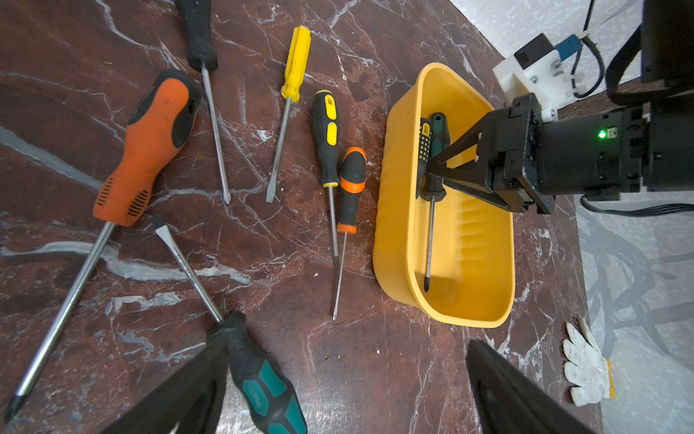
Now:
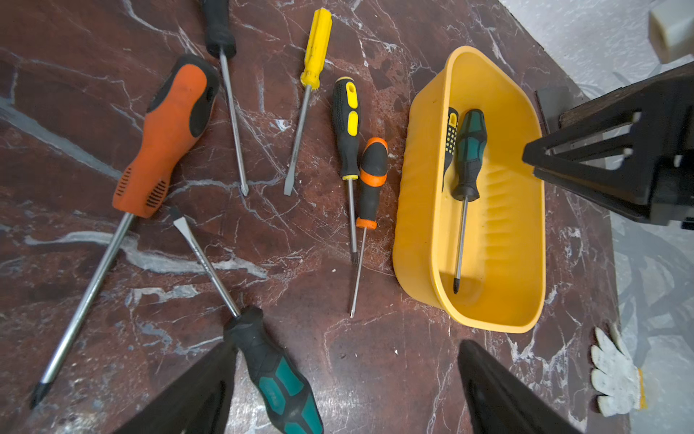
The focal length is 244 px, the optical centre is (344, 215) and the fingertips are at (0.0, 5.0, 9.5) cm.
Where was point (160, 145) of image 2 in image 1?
[142, 156]
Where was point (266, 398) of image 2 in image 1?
[250, 401]
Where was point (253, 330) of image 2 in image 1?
[236, 334]
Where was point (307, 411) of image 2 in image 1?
[290, 411]
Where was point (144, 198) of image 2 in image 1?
[125, 207]
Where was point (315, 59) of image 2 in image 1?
[295, 73]
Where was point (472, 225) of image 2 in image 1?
[446, 227]
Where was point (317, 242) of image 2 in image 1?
[299, 247]
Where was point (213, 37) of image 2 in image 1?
[195, 52]
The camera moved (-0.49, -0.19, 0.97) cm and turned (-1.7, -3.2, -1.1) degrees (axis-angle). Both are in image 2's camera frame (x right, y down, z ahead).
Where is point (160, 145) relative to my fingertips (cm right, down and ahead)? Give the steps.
In image 1: (142, 156)
Lens distortion: small
Corrected for the turn = (142, 156) rotated by (1.7, 3.2, 1.1) degrees = (164, 147)
Disparity in x = 164 − 160 = 4 px, too small to triangulate
Depth ≈ 14.3 cm
Right of the camera ≈ -10.8 cm
Down from the camera ≈ -3.9 cm
From the fingertips = (right, down, depth) − fingertips = (-10.8, -3.9, 14.3) − (0.0, 5.0, 9.5) = (-10.8, -8.9, 4.8) cm
Between the fingers? no
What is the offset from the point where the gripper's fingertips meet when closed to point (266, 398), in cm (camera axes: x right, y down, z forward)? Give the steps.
In image 1: (250, 401)
Lens distortion: small
Corrected for the turn = (250, 401) rotated by (1.7, 3.2, 1.1) degrees = (264, 385)
Disparity in y = 385 − 398 = -13 px
Pixels from centre = 385 − 215 = 170 px
Depth = (focal length × move down − pixels from centre × move ahead) ÷ disparity = (244 × (-0.19) − 170 × 0.97) ÷ (-13) = (-46.36 − 164.9) ÷ (-13) = -211.26 ÷ (-13) = 16.3 cm
Right of the camera ≈ -5.2 cm
Down from the camera ≈ 11.5 cm
From the fingertips = (right, down, depth) − fingertips = (-5.2, 11.5, 16.3) − (0.0, 5.0, 9.5) = (-5.2, 6.5, 6.8) cm
Between the fingers? no
